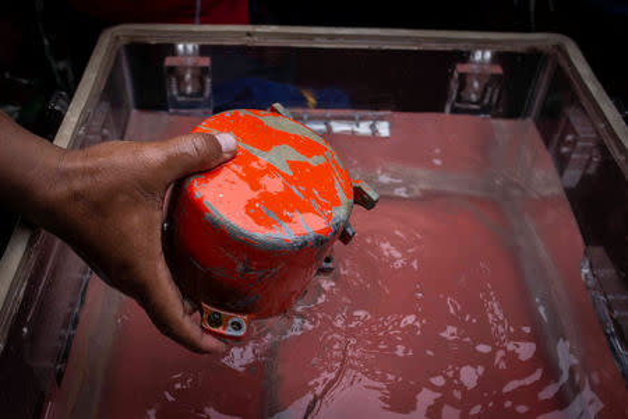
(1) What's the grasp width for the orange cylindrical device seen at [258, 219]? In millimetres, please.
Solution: My estimate is 109 mm.
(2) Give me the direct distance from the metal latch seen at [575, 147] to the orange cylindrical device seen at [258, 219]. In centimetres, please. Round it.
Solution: Approximately 39 cm.
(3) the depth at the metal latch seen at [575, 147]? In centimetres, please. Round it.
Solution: Approximately 82 cm.
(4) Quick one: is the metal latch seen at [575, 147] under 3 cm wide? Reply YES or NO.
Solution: NO
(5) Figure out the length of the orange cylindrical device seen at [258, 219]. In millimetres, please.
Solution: My estimate is 153 mm.
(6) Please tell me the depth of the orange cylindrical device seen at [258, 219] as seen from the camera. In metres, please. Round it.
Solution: Roughly 0.57 m.
